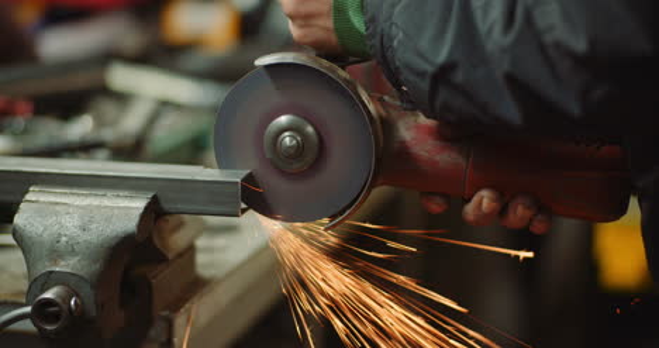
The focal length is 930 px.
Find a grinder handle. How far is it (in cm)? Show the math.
Location: (506, 168)
Edge pixels: (385, 151), (630, 188)
Size in the image = √((630 - 385)² + (188 - 151)²) = 248 px
Physical size ≈ 18.8 cm
Depth = focal length · physical size / size in the image = 930 · 18.8 / 248 = 70.5 cm
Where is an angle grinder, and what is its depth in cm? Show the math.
Location: (386, 145)
Edge pixels: (217, 123), (628, 188)
Size in the image = √((628 - 217)² + (188 - 123)²) = 416 px
Physical size ≈ 31.6 cm
Depth = focal length · physical size / size in the image = 930 · 31.6 / 416 = 70.6 cm
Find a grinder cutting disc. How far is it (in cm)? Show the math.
Location: (297, 138)
Edge pixels: (256, 62), (340, 214)
Size in the image = √((340 - 256)² + (214 - 62)²) = 174 px
Physical size ≈ 13.1 cm
Depth = focal length · physical size / size in the image = 930 · 13.1 / 174 = 70.0 cm
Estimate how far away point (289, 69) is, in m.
0.701
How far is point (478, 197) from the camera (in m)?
0.721
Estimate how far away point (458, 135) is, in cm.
70.8
